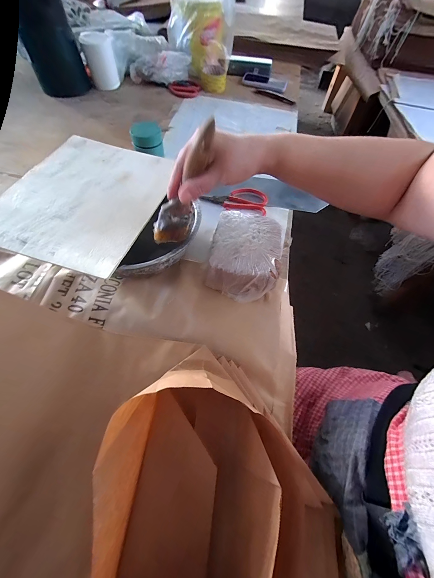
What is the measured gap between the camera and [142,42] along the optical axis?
30.29 inches

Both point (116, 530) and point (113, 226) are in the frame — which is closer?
point (116, 530)

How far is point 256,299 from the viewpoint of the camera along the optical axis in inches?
15.00

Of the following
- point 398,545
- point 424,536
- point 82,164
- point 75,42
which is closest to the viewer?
point 424,536

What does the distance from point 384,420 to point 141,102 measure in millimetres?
972

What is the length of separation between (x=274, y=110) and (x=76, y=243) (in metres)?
0.765

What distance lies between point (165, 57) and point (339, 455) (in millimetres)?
1083

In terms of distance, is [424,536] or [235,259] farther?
[235,259]

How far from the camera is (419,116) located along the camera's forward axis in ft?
3.610

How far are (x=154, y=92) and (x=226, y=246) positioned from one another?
714 mm

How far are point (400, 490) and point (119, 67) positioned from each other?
3.796 ft

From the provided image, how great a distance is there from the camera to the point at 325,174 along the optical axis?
0.276 meters

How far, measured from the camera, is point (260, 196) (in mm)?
523

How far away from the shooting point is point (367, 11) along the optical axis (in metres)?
1.476

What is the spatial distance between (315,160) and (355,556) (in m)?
0.403

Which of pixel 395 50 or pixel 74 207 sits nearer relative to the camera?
pixel 74 207

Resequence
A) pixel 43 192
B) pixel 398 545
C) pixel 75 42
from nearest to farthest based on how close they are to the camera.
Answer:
pixel 398 545 → pixel 43 192 → pixel 75 42

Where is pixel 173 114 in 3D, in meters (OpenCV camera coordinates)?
(-0.131, -0.533, 0.695)

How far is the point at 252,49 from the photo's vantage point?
93.9cm

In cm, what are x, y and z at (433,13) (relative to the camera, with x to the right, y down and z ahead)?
(113.3, -144.5, 118.3)

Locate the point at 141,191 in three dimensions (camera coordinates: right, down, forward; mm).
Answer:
(-131, -170, 399)

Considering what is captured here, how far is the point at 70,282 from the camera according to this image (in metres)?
0.380

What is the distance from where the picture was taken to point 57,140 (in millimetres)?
612
